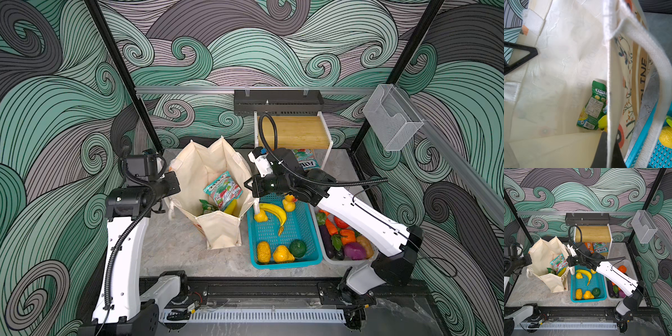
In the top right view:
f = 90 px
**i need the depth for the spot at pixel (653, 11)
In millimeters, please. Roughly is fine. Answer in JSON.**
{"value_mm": 446}

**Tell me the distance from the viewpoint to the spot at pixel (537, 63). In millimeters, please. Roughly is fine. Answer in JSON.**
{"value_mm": 271}

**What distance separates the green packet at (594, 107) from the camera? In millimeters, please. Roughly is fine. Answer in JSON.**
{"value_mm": 310}

